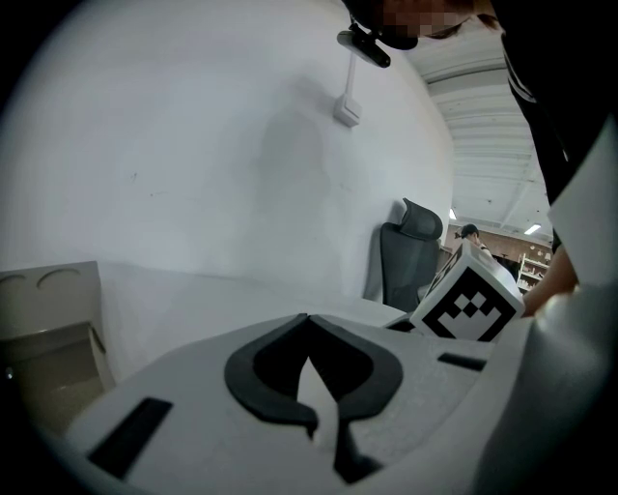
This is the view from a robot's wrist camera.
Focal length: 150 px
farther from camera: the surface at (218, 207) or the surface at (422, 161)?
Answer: The surface at (422, 161).
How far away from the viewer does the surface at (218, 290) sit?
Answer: 11.6 inches.
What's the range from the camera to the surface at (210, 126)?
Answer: 9.8 inches.
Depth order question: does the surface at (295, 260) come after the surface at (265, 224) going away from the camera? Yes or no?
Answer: Yes.
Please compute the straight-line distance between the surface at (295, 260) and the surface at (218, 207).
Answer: 10.3 inches.
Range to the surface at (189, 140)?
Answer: 9.3 inches.
